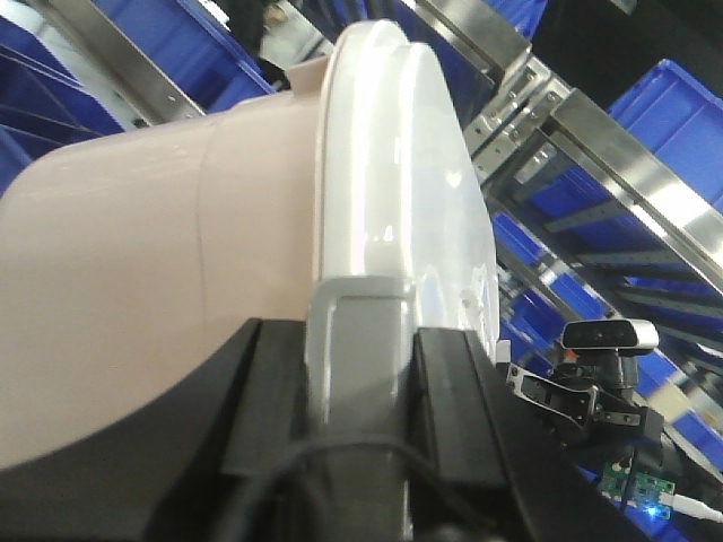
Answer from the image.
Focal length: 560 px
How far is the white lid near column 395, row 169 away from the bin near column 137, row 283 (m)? 0.068 m.
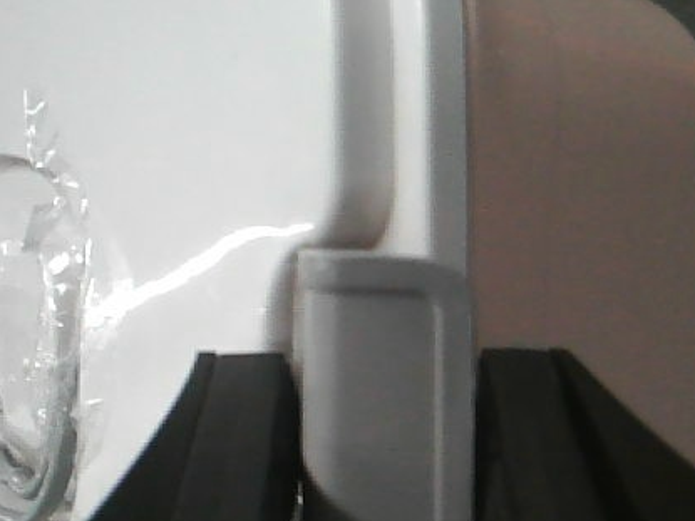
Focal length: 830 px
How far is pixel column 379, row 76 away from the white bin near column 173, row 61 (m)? 0.043 m.
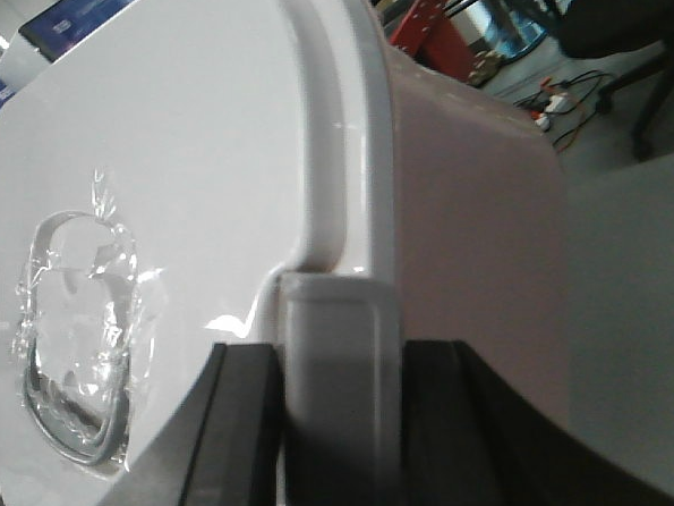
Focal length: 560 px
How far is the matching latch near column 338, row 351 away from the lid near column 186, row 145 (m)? 0.093 m.
